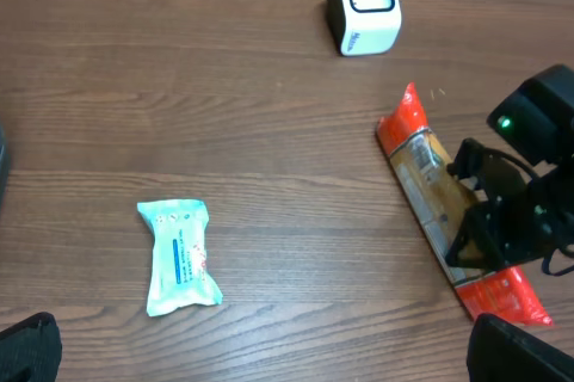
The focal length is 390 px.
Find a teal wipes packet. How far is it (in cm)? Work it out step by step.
Position in the image: (183, 287)
Edge pixels: (174, 199), (185, 306)
Apparent size = sqrt((185 - 174)**2 + (306 - 199)**2) = 108 px
Real size ~ 12.0 cm
Depth = focal length * real size / apparent size = 390 * 12.0 / 108 = 43.3 cm
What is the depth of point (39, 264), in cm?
42.2
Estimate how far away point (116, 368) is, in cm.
39.2
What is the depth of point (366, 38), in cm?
57.5
